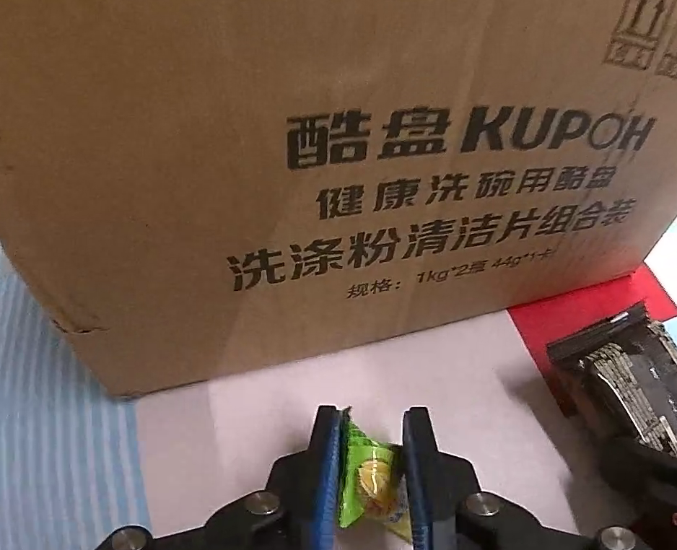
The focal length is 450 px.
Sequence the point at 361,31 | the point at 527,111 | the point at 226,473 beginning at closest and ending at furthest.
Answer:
the point at 361,31
the point at 527,111
the point at 226,473

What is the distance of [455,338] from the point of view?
0.524 feet

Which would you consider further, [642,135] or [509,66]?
[642,135]

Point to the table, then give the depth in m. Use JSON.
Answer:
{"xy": [15, 395], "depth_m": 0.137}

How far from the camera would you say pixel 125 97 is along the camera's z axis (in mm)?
64

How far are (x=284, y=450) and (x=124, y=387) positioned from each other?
0.187 ft

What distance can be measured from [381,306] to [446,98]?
0.232ft

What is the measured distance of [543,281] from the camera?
0.509ft

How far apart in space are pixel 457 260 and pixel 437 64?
0.216 feet

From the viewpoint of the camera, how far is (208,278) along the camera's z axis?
0.104 m

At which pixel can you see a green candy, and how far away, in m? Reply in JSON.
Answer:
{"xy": [369, 478], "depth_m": 0.105}

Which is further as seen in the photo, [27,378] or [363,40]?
[27,378]

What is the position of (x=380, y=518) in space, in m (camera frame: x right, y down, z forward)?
(0.011, 0.066, 0.107)

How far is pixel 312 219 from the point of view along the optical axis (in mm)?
99

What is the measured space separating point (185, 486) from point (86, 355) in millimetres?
51

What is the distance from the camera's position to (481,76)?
0.078 m

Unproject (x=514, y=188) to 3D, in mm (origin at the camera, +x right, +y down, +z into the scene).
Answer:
(46, -23, 108)

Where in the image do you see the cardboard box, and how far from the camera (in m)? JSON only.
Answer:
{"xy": [333, 105], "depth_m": 0.077}

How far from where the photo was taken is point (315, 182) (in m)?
0.091

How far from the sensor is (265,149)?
0.081 m
